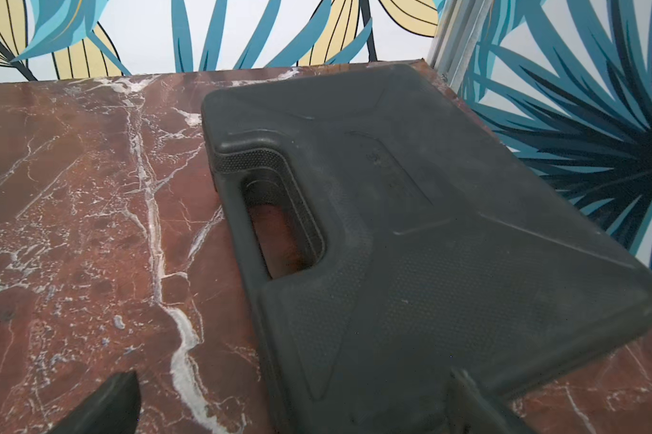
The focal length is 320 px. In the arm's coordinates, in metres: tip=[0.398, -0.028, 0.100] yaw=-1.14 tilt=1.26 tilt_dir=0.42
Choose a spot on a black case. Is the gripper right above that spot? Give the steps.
Black case: pixel (434, 245)
Where the gripper would land: (288, 414)
Gap right in the image ≈ 0.070 m
Gap up in the image ≈ 0.066 m
Image right, in the arm's axes = (cos(yaw), sin(yaw)) = (cos(-1.14), sin(-1.14)) = (0.418, -0.909)
Image up, in the arm's axes = (-sin(yaw), cos(yaw)) = (0.909, 0.418)
Move = gap right · image right + gap up · image up = 0.070 · (0.418, -0.909) + 0.066 · (0.909, 0.418) = (0.089, -0.036) m
Target = tip + move = (0.398, -0.028) + (0.089, -0.036) = (0.487, -0.064) m
Length of the move = √(0.089² + (-0.036)²) = 0.096 m
Lined up (within 0.02 m)? 0.096 ≥ 0.02, so no
